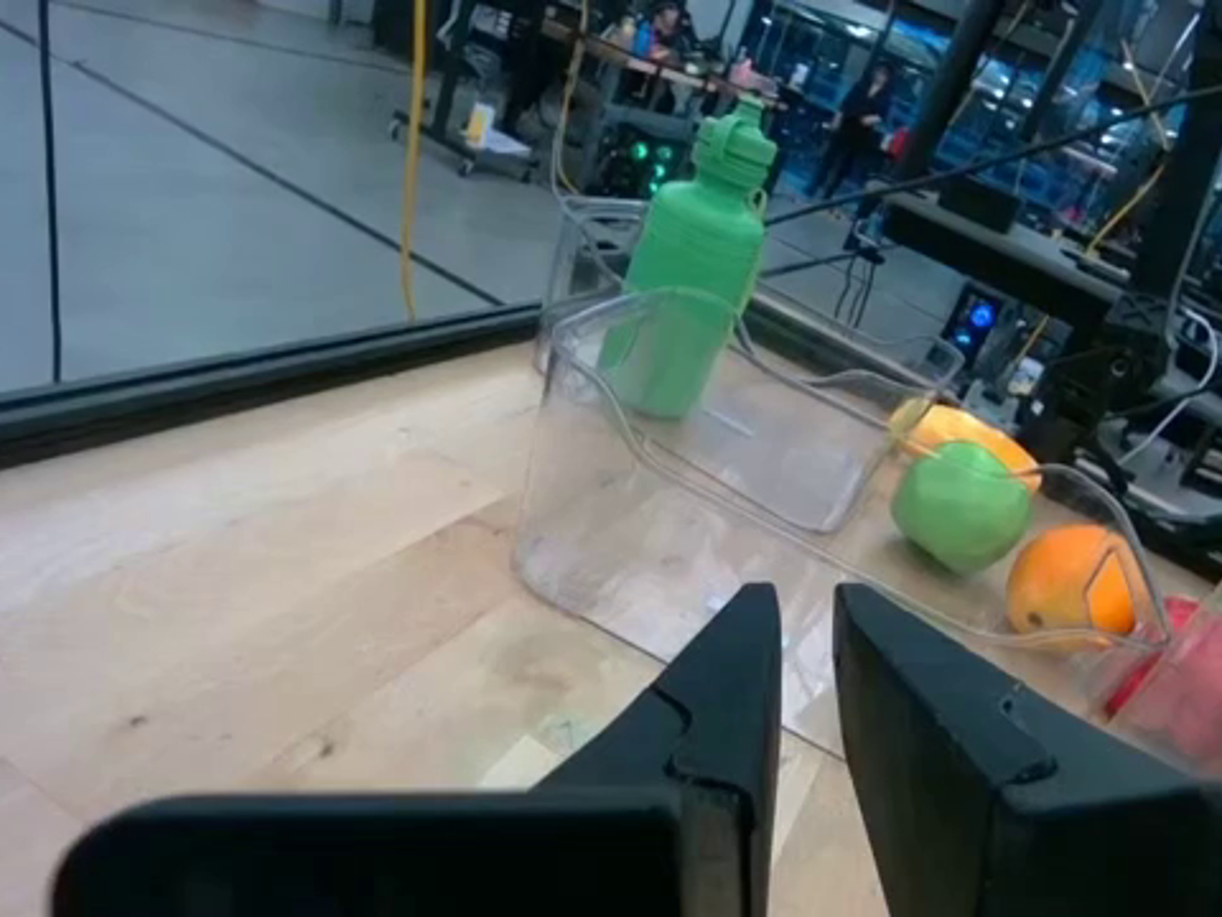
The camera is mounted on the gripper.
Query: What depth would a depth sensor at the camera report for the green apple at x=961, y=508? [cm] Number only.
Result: 47.8
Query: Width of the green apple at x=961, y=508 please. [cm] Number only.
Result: 7.3
